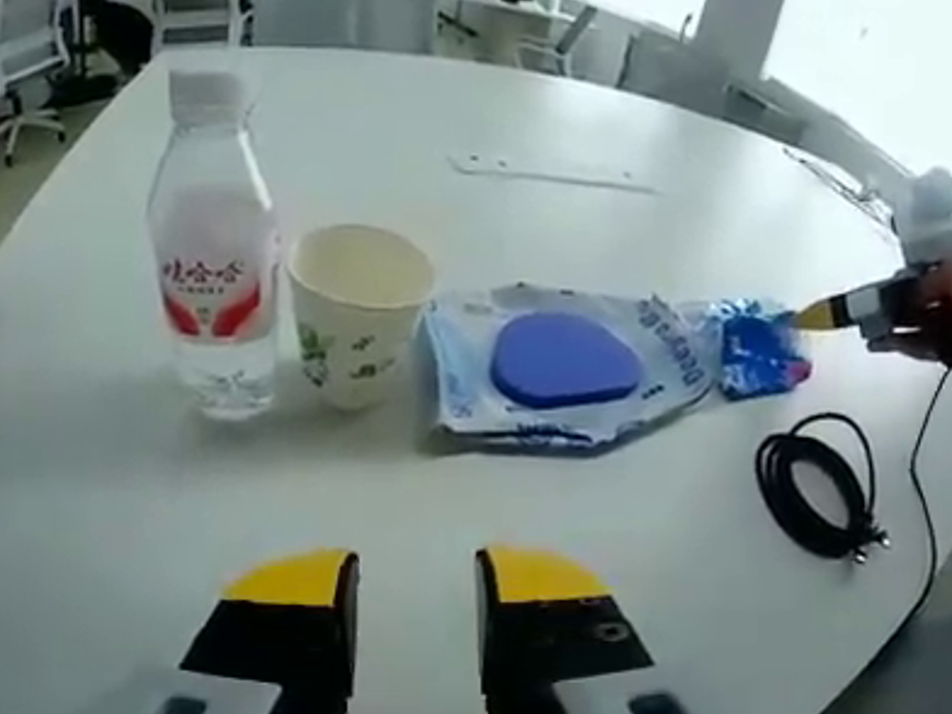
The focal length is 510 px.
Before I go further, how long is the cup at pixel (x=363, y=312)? Around 9.0cm.
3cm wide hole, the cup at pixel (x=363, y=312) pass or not No.
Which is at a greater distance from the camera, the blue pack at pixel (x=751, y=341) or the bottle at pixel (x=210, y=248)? The blue pack.
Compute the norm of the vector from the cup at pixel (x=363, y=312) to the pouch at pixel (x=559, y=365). Around 15.0cm.
